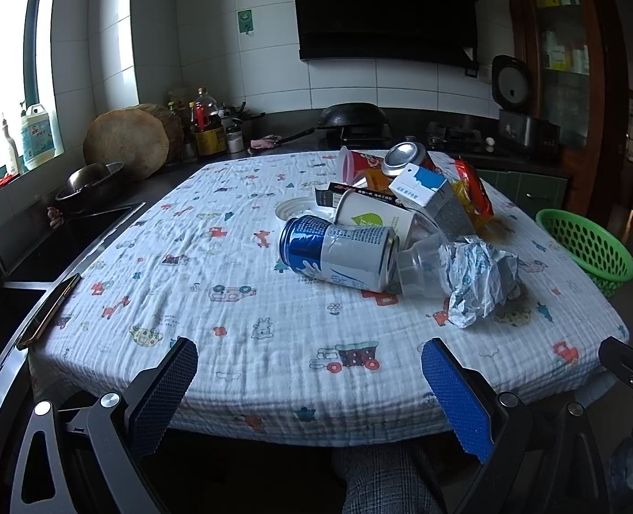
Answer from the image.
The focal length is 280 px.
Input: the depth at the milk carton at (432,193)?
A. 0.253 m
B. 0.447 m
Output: A.
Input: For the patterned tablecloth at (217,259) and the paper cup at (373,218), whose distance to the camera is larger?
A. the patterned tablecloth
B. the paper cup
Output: A.
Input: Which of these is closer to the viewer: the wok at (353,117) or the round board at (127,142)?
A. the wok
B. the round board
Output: B.
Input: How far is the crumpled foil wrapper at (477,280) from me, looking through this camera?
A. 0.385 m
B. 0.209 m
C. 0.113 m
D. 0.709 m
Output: B.
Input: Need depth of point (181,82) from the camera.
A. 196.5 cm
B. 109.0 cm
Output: B.
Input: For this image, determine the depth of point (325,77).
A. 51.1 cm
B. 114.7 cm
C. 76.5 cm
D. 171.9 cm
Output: B.
